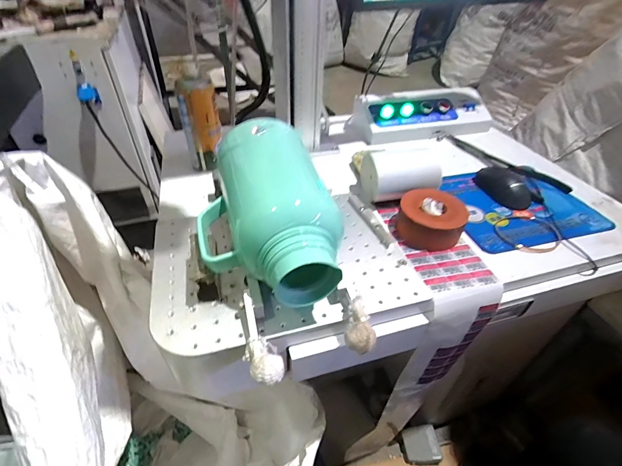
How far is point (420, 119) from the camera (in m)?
0.76
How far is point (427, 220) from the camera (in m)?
0.48
